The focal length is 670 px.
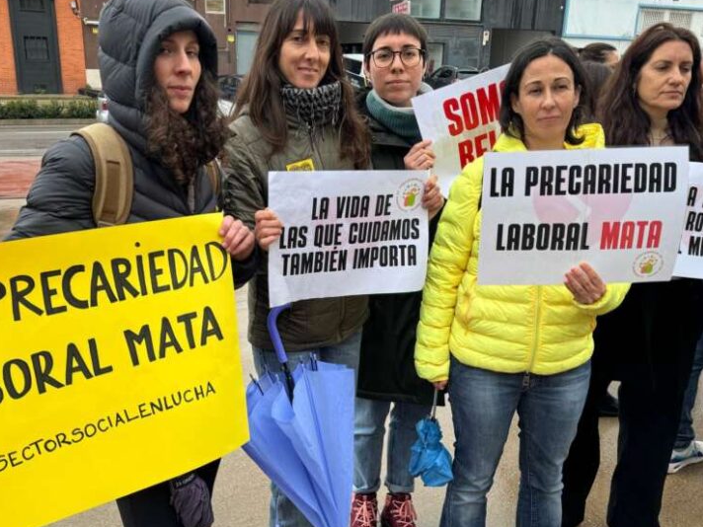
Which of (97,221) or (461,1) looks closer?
(97,221)

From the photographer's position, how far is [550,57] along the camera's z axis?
209 centimetres

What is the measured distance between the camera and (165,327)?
68.6 inches

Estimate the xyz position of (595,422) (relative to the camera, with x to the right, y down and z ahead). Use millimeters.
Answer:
(984, 643, 2679)

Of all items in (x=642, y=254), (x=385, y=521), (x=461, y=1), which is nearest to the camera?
(x=642, y=254)

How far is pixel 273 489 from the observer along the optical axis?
2.25 meters

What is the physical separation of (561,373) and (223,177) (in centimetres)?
126

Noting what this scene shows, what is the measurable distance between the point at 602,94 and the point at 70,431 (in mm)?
2227

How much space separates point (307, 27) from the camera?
7.12ft

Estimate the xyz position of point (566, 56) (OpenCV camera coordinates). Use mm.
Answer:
(670, -644, 2113)

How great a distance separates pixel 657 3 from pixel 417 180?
39.9 metres

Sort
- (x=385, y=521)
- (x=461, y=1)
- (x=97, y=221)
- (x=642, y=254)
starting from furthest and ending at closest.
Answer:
1. (x=461, y=1)
2. (x=385, y=521)
3. (x=642, y=254)
4. (x=97, y=221)

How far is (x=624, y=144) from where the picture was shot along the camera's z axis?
249 centimetres

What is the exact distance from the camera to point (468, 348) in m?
2.16

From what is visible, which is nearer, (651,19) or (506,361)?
(506,361)

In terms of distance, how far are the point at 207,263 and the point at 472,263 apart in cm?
85

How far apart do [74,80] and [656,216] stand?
34472 mm

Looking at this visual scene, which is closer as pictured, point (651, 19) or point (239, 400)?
point (239, 400)

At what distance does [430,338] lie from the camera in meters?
2.21

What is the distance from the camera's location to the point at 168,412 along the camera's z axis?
1724 mm

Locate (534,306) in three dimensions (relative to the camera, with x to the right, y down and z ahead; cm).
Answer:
(58, 14, 212)

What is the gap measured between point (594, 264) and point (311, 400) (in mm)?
971

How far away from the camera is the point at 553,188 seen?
79.7 inches
